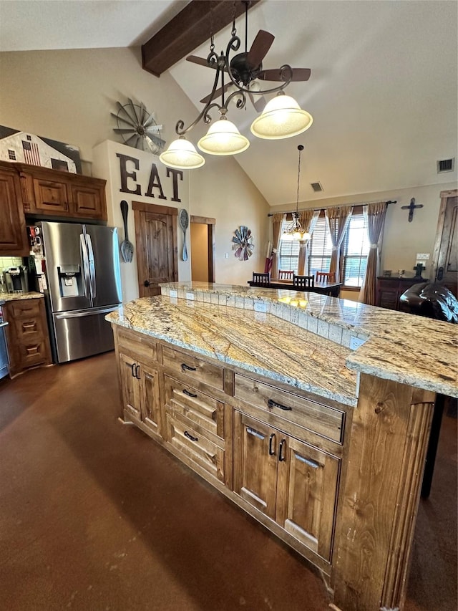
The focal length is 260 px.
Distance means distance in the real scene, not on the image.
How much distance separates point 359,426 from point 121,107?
4884 millimetres

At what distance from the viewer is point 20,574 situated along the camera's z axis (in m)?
1.14

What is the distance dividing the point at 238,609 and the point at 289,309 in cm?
143

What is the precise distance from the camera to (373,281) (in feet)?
18.5

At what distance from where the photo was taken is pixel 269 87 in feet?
13.8

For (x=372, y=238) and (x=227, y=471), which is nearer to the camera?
(x=227, y=471)

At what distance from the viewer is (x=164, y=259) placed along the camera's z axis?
4.39 metres

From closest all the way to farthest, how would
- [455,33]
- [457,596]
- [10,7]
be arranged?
[457,596], [10,7], [455,33]

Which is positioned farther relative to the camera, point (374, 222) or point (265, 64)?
point (374, 222)

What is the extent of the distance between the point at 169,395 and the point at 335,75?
4808 millimetres

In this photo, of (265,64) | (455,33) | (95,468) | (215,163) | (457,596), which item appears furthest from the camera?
(215,163)

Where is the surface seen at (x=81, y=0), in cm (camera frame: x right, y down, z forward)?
(-141, -291, 247)

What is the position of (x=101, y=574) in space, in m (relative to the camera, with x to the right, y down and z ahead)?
(-0.56, 1.19, 1.14)

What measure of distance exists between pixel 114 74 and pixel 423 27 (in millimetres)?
4010

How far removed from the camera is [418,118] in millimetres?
3992

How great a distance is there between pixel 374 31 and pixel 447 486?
4799mm

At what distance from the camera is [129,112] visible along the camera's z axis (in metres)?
3.90

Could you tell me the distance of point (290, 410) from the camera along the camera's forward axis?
1059mm

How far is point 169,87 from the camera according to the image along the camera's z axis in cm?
440

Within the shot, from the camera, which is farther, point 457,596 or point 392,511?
point 457,596

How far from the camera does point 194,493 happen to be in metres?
1.54

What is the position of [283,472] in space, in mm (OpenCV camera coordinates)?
(238, 734, 1139)

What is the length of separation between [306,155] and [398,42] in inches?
80.8
